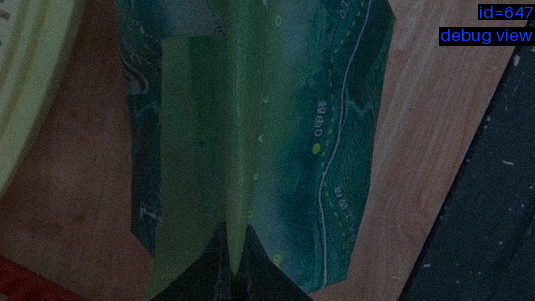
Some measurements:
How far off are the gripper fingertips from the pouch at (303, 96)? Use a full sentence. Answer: The distance from the fingertips to the pouch at (303, 96) is 5.8 cm.
